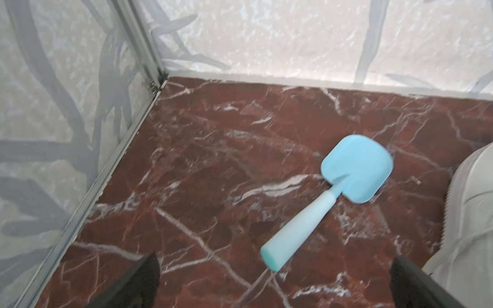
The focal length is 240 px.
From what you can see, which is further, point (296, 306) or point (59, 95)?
point (59, 95)

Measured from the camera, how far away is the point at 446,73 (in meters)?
0.372

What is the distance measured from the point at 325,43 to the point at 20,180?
441 mm

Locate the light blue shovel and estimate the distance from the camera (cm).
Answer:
(324, 206), 26.8 cm

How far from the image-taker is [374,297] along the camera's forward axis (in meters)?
0.231

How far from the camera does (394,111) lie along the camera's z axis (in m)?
0.351

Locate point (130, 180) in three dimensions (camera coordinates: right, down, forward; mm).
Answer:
(-148, 30, 335)

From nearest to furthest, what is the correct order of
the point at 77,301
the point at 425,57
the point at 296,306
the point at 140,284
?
the point at 140,284 → the point at 296,306 → the point at 77,301 → the point at 425,57

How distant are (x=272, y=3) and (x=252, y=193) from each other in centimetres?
26.7

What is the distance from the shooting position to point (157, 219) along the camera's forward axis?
30.1cm

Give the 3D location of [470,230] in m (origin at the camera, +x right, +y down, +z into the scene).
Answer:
(0.208, 0.067, 0.206)

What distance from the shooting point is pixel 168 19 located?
0.407m

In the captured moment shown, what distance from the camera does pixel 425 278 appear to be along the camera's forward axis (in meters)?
0.075

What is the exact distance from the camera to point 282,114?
14.63 inches

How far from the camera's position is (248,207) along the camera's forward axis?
0.295m

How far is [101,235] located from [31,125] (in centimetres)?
14.3

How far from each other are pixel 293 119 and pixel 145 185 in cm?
22.2

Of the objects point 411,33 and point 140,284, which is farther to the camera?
point 411,33
